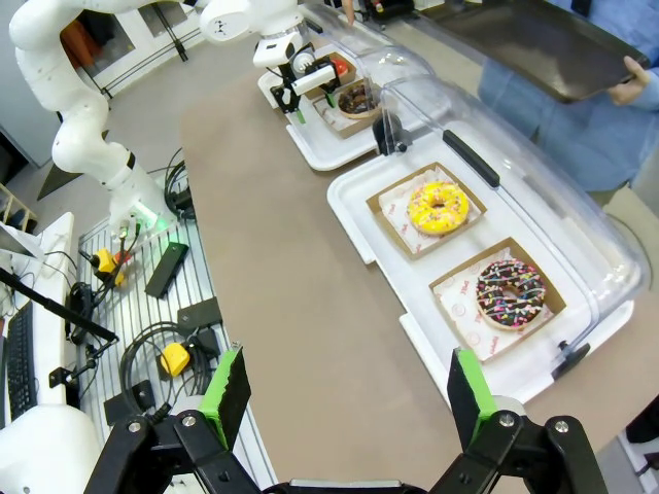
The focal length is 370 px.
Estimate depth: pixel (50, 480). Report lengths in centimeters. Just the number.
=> 24.4
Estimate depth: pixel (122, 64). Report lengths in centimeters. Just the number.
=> 342.6
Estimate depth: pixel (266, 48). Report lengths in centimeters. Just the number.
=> 58.3
